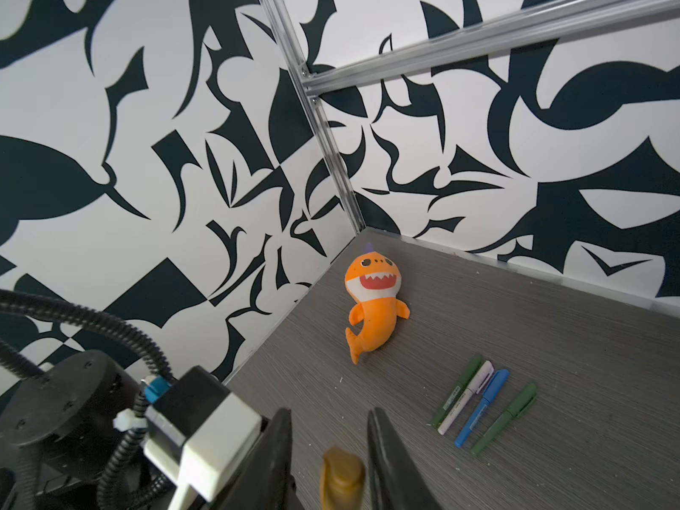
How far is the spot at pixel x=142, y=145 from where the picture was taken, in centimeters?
It's about 51.7 cm away.

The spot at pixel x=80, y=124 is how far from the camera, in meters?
The camera is 0.454 m from the spot at pixel x=80, y=124.

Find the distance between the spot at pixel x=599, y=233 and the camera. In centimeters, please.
The camera is 48.5 cm from the spot at pixel x=599, y=233.

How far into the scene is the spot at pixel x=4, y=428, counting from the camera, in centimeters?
Maybe 15.9 cm.

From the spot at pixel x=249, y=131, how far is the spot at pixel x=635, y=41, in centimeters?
That's roughly 62.2 cm.

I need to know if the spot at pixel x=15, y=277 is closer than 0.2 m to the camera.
No.

